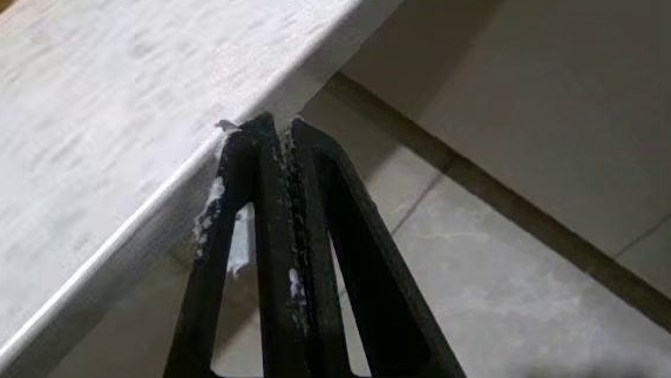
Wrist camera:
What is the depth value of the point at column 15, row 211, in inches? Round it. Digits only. 8
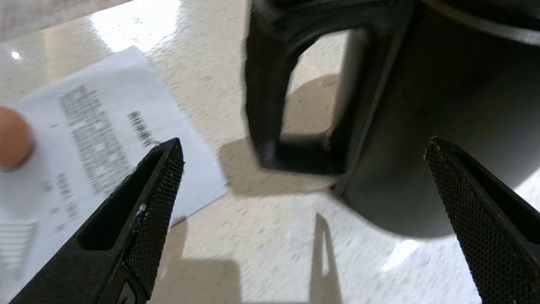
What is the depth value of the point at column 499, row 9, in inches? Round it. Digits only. 4
